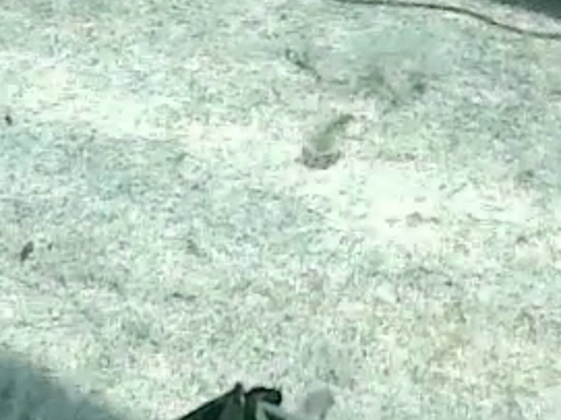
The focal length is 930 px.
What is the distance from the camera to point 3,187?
28.0 cm

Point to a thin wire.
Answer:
[400, 3]

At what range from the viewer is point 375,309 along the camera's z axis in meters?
0.261

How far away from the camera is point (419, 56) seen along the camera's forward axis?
0.334 metres

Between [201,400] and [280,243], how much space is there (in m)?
0.057

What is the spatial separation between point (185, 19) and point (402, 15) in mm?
80

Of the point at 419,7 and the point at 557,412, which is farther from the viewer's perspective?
the point at 419,7

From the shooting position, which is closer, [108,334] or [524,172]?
[108,334]

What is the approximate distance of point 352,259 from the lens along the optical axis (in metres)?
0.272

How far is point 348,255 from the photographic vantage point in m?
0.273

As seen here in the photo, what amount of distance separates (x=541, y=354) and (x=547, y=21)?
0.151m

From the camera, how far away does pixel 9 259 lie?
10.35 inches

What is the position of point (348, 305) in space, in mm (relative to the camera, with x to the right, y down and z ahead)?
(19, 27, 261)

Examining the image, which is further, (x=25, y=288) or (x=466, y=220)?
(x=466, y=220)

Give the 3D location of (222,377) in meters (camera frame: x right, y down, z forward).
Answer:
(-0.015, 0.044, 0.243)

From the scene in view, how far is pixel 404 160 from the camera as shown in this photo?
0.300 meters

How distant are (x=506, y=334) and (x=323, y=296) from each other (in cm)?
5.2

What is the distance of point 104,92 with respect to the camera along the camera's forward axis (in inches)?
12.19
